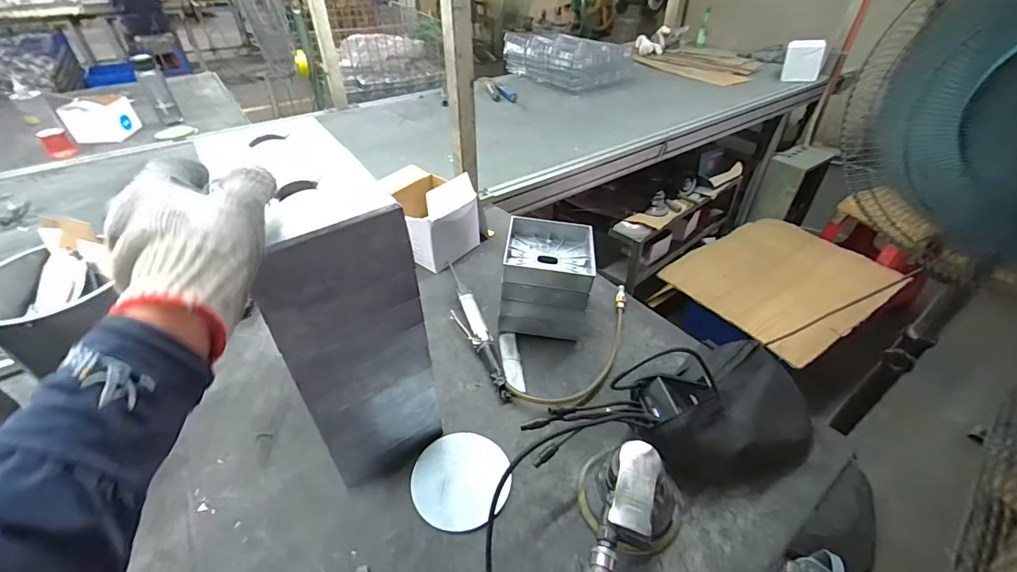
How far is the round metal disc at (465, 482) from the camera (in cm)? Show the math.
Edge pixels: (459, 432), (459, 533)
True size ≈ 12.2 cm
Size in the image = 533 − 432 = 101 px
Focal length ≈ 430 px
Distance from the camera = focal length × true size / size in the image = 430 × 12.2 / 101 = 51.9 cm
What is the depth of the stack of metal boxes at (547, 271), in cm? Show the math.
Edge pixels: (546, 219), (546, 337)
True size ≈ 19.4 cm
Size in the image = 337 − 219 = 118 px
Distance from the camera = focal length × true size / size in the image = 430 × 19.4 / 118 = 70.7 cm
